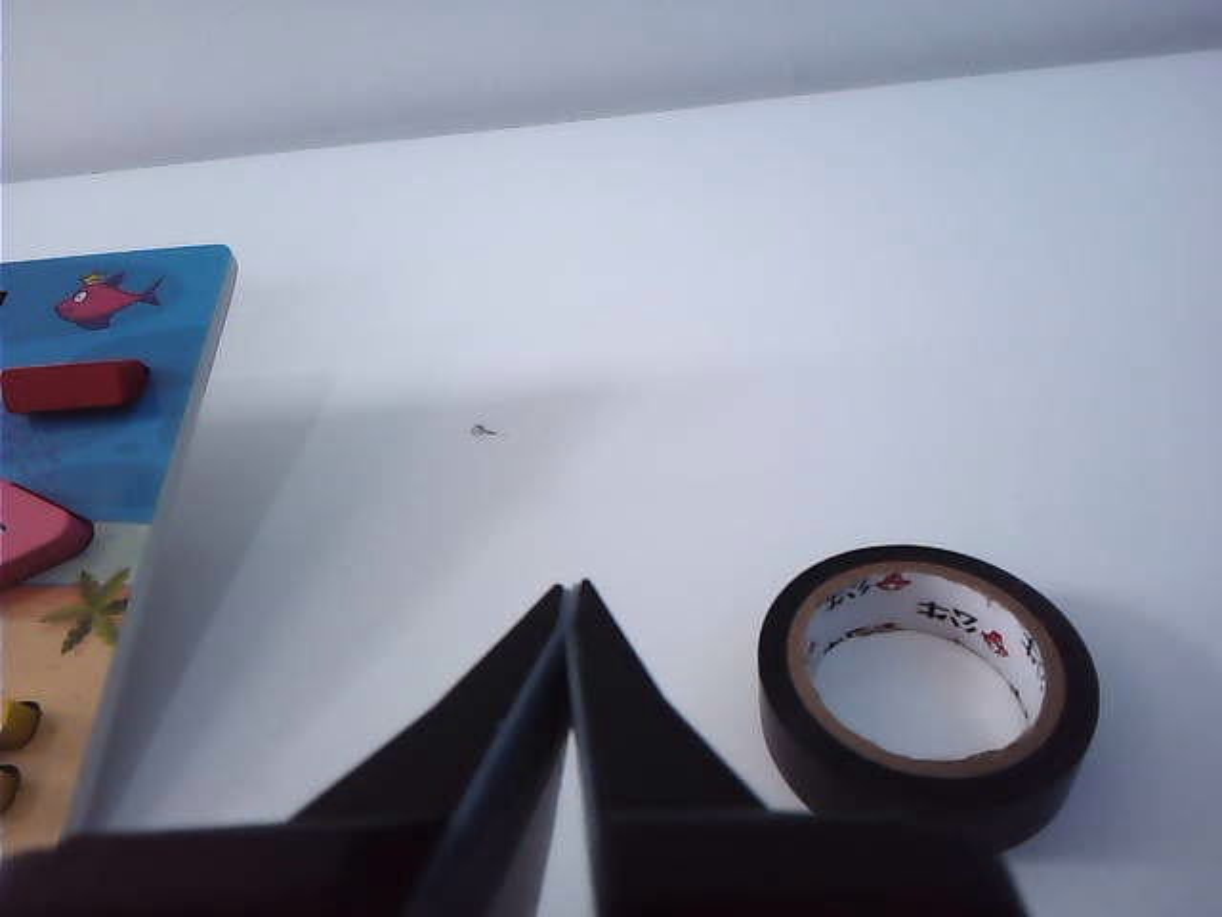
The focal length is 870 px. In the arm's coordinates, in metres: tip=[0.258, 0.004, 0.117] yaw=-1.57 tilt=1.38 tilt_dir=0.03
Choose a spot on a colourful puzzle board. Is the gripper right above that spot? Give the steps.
Colourful puzzle board: pixel (149, 306)
Going straight down, the gripper lands at: (607, 821)
Error right in the image: about -0.126 m
Error up in the image: about 0.125 m
Image right, in the arm's axes = (cos(yaw), sin(yaw)) = (cos(-1.57), sin(-1.57)) = (0.001, -1.000)
Image up, in the arm's axes = (-sin(yaw), cos(yaw)) = (1.000, 0.001)
Move = error right * image right + error up * image up = -0.126 * (0.001, -1.000) + 0.125 * (1.000, 0.001) = (0.125, 0.126) m
Target = tip + move = (0.258, 0.004) + (0.125, 0.126) = (0.383, 0.130) m
Distance to move = sqrt(0.125^2 + 0.126^2) = 0.177 m
Lined up (within 0.02 m)? 0.177 >= 0.02, so no
